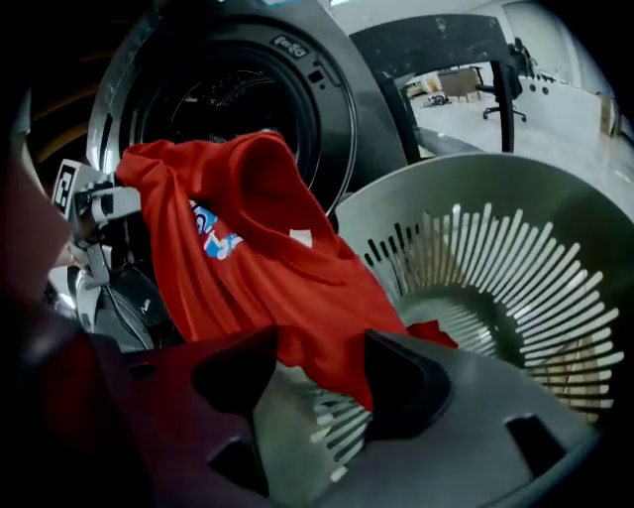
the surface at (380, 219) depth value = 0.169 m.
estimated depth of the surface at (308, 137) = 0.210 m.
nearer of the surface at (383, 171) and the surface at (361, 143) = The surface at (361, 143).
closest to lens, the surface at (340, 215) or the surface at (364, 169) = The surface at (340, 215).
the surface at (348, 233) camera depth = 0.171 m.
